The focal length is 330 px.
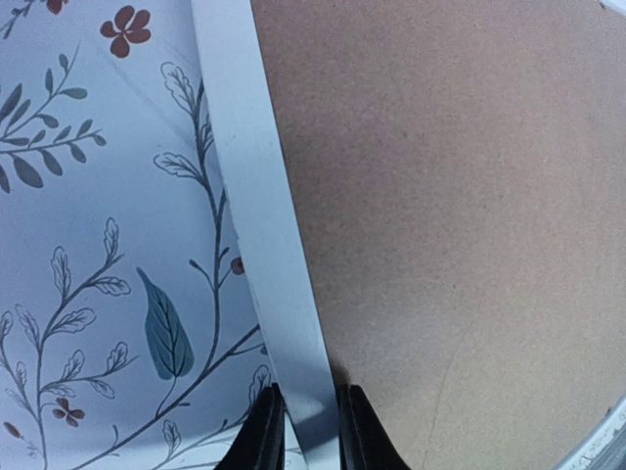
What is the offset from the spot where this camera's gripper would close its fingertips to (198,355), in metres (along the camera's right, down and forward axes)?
(-0.034, -0.014, -0.002)

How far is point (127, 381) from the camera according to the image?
3.40 inches

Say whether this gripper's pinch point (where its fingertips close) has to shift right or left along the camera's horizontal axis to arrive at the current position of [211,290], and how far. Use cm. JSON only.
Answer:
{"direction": "left", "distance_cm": 2.8}

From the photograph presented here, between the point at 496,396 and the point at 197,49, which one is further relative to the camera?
the point at 496,396

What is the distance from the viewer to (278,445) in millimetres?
82

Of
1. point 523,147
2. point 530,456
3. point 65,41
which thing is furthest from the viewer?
point 530,456

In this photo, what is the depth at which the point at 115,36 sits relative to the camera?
75 mm

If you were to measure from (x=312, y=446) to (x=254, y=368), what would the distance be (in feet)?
0.109

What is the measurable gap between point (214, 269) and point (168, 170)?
0.030 metres

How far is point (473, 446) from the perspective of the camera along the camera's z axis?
11.7cm

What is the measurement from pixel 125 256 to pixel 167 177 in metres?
0.025

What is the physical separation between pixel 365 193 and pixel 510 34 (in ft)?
0.307

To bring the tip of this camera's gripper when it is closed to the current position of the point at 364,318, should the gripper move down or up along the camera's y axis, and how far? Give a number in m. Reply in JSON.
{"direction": "up", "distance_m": 0.026}

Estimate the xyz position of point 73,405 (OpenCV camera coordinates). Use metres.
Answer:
(-0.079, 0.059, 0.082)

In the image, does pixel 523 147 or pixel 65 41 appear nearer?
pixel 65 41

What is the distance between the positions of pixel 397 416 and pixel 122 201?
113 mm

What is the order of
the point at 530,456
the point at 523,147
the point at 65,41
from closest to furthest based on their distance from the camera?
the point at 65,41 → the point at 523,147 → the point at 530,456

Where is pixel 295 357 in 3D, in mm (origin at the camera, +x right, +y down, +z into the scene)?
(-4, 35, 88)

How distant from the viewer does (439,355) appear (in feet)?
0.342

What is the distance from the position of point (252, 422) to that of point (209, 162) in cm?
6.8

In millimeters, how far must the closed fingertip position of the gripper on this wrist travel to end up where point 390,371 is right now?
27

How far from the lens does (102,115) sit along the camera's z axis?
7.8 cm

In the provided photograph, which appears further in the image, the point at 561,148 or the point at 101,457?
the point at 561,148

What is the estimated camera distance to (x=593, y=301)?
0.129 m

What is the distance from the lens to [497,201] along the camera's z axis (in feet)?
0.340

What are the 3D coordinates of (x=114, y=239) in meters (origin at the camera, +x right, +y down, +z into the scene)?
(-0.055, 0.003, 0.082)

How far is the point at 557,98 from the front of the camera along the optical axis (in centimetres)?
10.9
